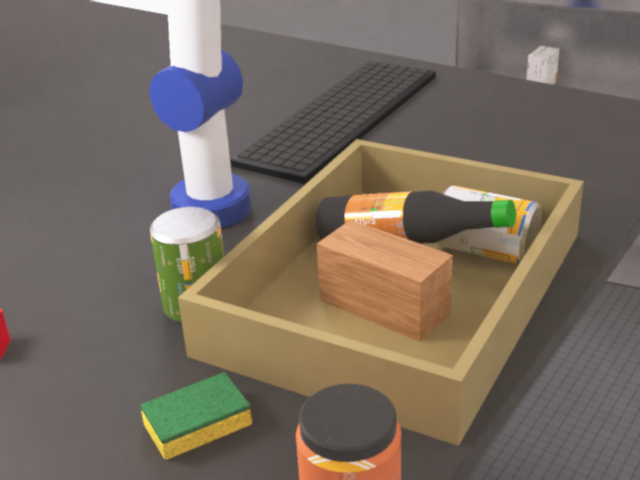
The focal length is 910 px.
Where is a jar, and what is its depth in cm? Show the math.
Position in the image: (348, 435)
Opposite edges: (296, 432), (400, 432)
Apparent size = 400 - 296 = 104 px
Actual size: about 7.9 cm
Depth = focal length * actual size / apparent size = 910 * 7.9 / 104 = 69.1 cm
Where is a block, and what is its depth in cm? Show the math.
Position in the image: (385, 279)
Opposite edges: (317, 257), (450, 303)
Apparent size = sqrt((450 - 317)^2 + (303 - 257)^2) = 141 px
Actual size: about 15.0 cm
Depth = focal length * actual size / apparent size = 910 * 15.0 / 141 = 96.8 cm
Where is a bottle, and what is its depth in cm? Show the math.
Position in the image: (414, 214)
Opposite edges: (316, 217), (515, 217)
Apparent size = 515 - 316 = 199 px
Actual size: about 23.5 cm
Depth = focal length * actual size / apparent size = 910 * 23.5 / 199 = 107.5 cm
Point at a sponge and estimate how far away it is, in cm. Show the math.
Position in the image: (196, 415)
Opposite edges: (149, 433), (242, 395)
Apparent size = sqrt((242 - 149)^2 + (433 - 395)^2) = 100 px
Actual size: about 9.2 cm
Depth = focal length * actual size / apparent size = 910 * 9.2 / 100 = 83.7 cm
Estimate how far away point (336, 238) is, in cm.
98.7
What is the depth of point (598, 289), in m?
1.056
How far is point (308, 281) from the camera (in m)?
1.051
